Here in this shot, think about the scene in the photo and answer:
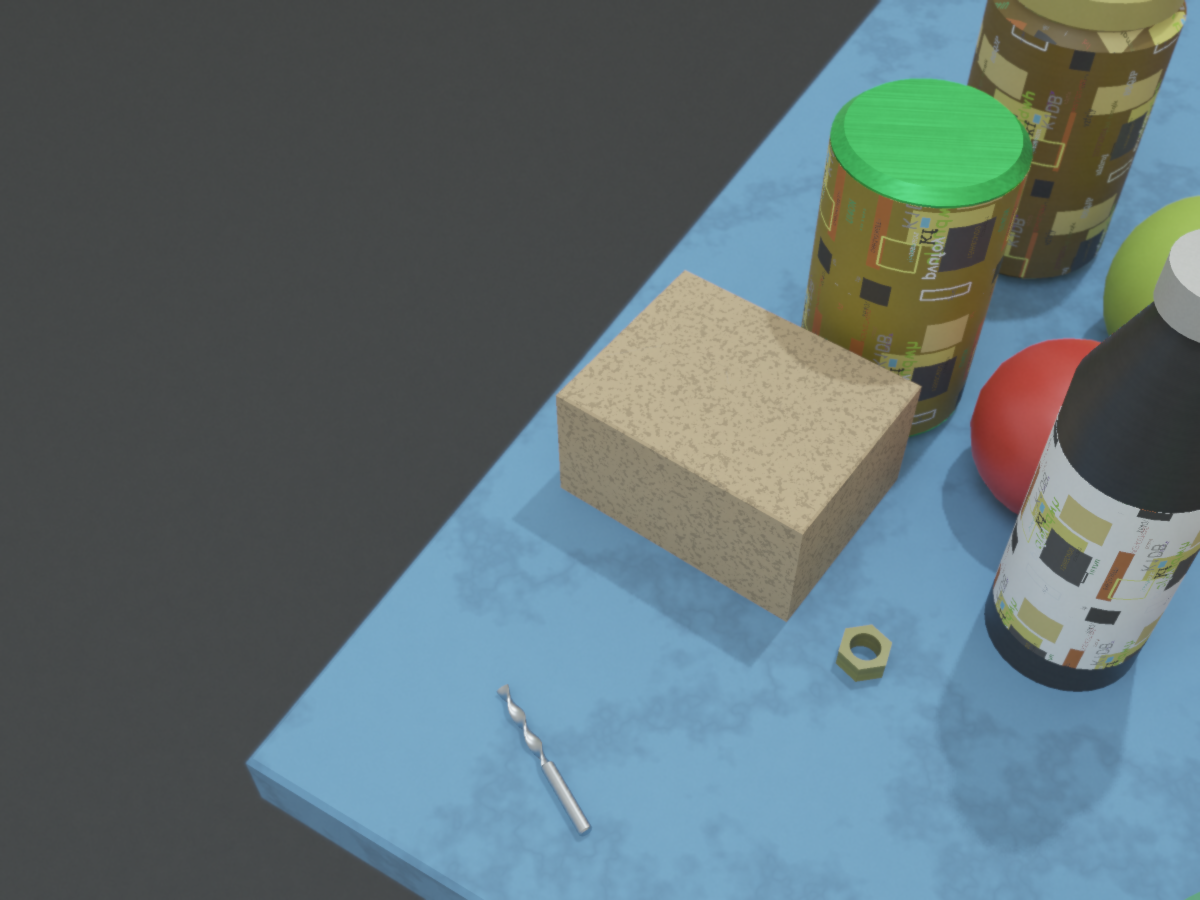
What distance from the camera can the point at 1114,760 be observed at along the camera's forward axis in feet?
1.403

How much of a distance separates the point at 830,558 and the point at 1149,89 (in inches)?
8.43

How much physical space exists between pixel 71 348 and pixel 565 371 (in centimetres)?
59.9

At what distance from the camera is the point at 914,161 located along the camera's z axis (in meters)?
0.428

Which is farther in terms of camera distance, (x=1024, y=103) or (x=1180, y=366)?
(x=1024, y=103)

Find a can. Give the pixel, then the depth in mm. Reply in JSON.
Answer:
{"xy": [915, 231], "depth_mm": 430}

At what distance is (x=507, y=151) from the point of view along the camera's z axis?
1.845 m

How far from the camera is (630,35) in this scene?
2.019 m

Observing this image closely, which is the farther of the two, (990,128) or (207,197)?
(207,197)

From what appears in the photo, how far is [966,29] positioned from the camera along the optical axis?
68.7 cm

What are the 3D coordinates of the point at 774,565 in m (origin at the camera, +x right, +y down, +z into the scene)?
(0.058, 0.038, 0.443)

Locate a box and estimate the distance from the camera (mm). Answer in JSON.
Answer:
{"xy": [734, 440], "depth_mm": 445}

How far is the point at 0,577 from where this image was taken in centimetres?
140.2

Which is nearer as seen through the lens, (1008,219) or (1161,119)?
(1008,219)

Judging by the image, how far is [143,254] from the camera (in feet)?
5.638

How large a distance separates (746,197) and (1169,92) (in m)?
0.225

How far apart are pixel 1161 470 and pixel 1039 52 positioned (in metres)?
0.199

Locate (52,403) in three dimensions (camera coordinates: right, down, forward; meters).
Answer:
(-0.638, -0.054, 1.557)

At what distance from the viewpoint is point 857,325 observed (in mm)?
470
